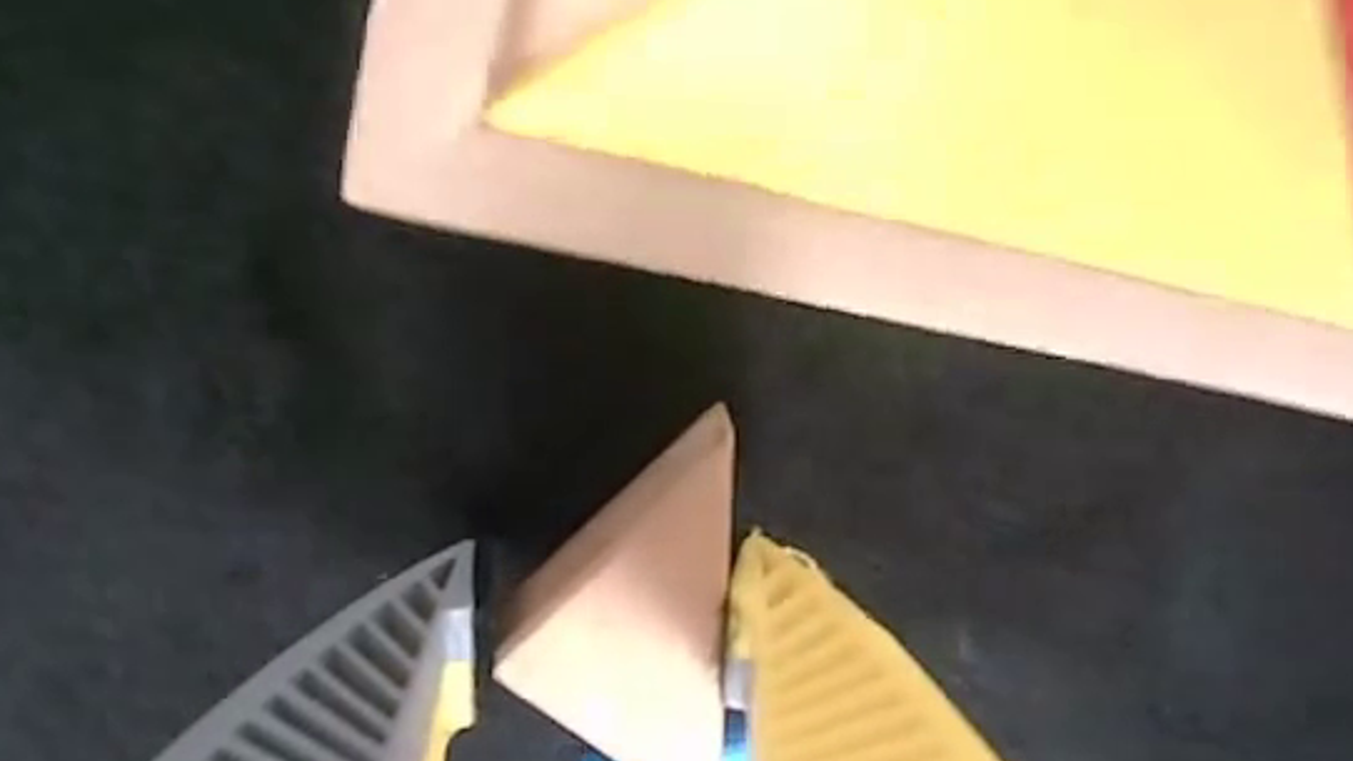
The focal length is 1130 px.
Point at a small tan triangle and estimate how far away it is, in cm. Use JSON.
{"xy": [612, 644], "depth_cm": 11.6}
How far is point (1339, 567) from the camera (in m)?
0.142
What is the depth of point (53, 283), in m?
0.105
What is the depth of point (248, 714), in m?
0.095
